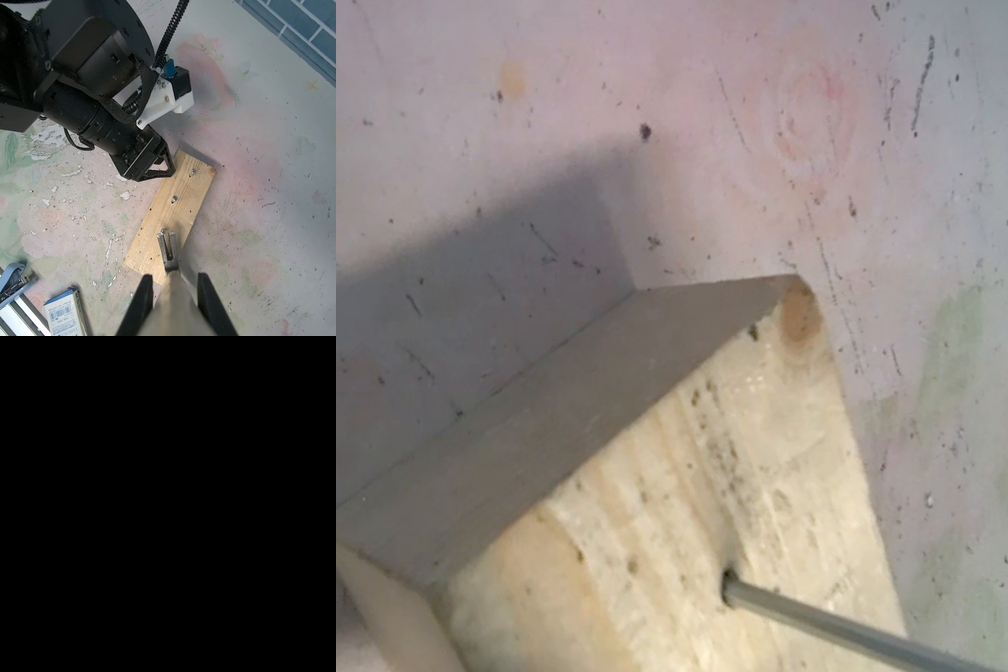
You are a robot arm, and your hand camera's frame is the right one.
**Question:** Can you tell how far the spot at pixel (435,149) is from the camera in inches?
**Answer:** about 4.7 inches

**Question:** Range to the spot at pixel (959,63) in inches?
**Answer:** about 9.9 inches

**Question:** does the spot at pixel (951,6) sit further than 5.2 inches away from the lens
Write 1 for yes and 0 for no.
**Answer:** 1

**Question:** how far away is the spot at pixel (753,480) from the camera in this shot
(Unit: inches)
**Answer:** about 4.5 inches

